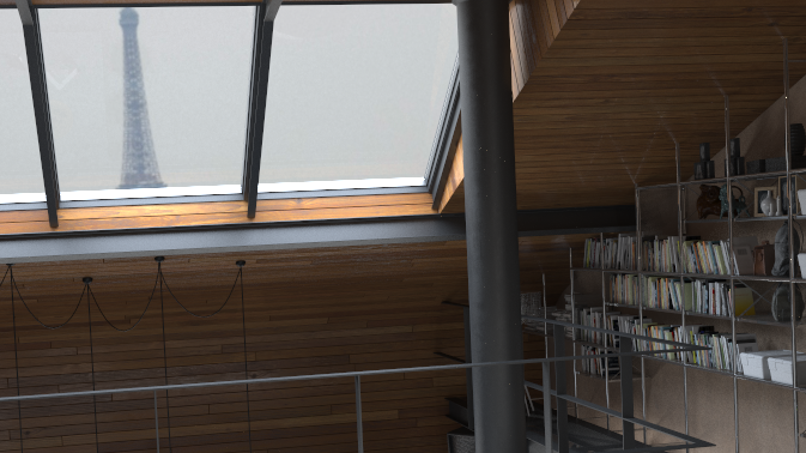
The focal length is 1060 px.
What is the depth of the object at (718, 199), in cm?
656.6
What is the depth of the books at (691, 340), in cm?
687.2
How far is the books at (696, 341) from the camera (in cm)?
682.5
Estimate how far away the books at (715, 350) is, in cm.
664.0
